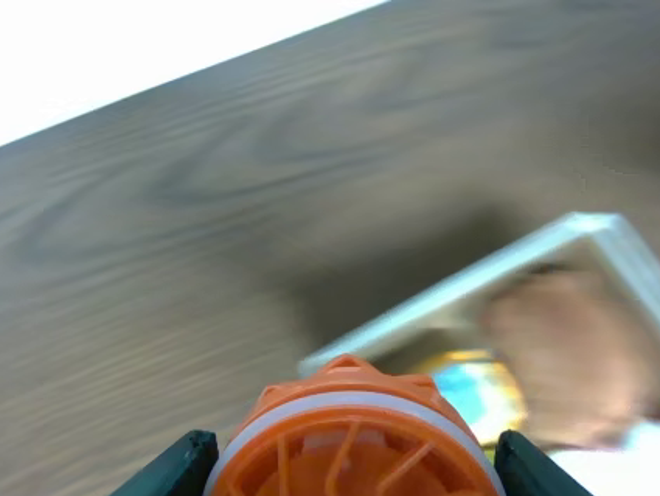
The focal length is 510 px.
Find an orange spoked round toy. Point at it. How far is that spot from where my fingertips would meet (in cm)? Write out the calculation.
Where the fingertips would meet: pixel (339, 459), depth ≈ 9.5 cm
Orange spoked round toy: pixel (353, 479), depth ≈ 7.6 cm
Forward = object depth − fingertip depth = 7.6 − 9.5 = -1.9 cm
Right of the fingertips ≈ 0.2 cm
Down from the fingertips ≈ -0.4 cm
Straight-line distance = √(forward² + right² + down²) = √((-1.9)² + 0.2² + (-0.4)²) = 2.0 cm
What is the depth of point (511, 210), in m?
0.408
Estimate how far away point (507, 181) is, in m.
0.418
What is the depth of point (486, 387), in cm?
28.7
